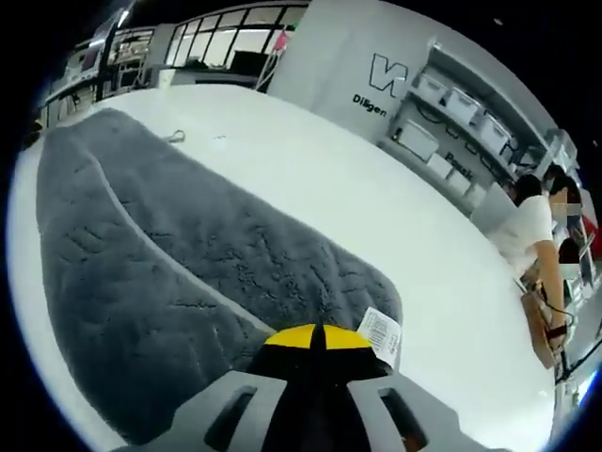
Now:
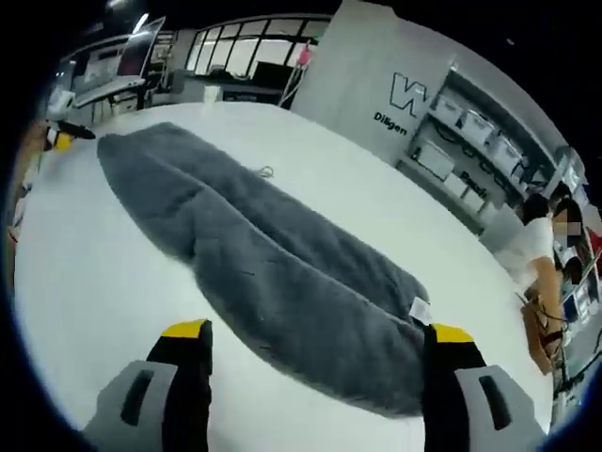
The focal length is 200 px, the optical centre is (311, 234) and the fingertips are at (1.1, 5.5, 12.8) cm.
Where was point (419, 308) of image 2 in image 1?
[377, 329]
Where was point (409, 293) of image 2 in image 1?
[360, 304]
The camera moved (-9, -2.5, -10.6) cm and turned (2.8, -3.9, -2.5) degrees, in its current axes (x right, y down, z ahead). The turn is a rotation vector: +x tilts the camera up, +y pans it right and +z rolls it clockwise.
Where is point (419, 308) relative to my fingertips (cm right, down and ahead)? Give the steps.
Same point in image 1: (377, 329)
Lens distortion: too large to triangulate
Estimated depth: about 23.4 cm
Right of the camera: about 15.1 cm
Down from the camera: about 10.2 cm
Offset = (right, down, depth) - fingertips = (15.1, 10.2, 23.4) - (1.1, 5.5, 12.8) = (14.0, 4.7, 10.6) cm
Would closing now pinch that exact spot? no
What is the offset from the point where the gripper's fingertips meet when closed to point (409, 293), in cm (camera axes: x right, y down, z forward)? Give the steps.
Same point in image 1: (360, 304)
Lens distortion: too large to triangulate
Estimated depth: about 24.8 cm
Right of the camera: about 13.8 cm
Down from the camera: about 8.2 cm
Offset = (right, down, depth) - fingertips = (13.8, 8.2, 24.8) - (1.1, 5.5, 12.8) = (12.7, 2.7, 12.0) cm
Would closing now pinch that exact spot? no
